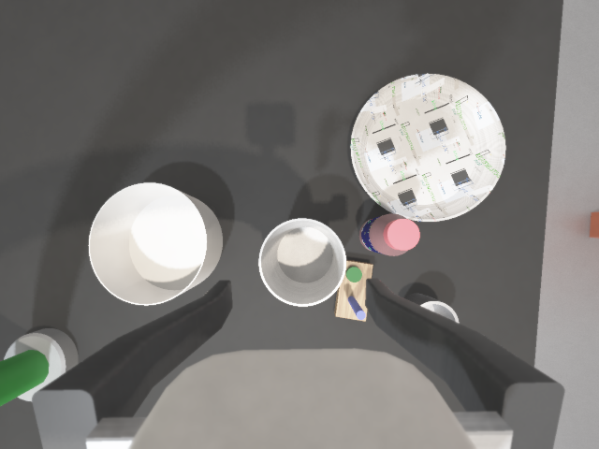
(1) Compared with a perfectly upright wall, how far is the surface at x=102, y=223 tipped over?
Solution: 3 degrees
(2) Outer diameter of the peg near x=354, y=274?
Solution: 19 millimeters
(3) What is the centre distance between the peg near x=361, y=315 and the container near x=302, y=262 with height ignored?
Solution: 81 millimeters
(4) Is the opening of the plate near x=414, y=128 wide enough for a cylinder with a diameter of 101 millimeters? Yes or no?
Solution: yes
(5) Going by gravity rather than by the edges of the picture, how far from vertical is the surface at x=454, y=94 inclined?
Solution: 50 degrees
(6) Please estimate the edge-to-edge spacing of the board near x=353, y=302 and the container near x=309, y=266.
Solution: 9 millimeters
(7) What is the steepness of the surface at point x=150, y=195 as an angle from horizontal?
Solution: 86 degrees
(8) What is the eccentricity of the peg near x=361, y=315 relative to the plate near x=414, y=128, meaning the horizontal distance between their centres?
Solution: 218 millimeters
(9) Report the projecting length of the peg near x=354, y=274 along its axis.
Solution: 7 millimeters
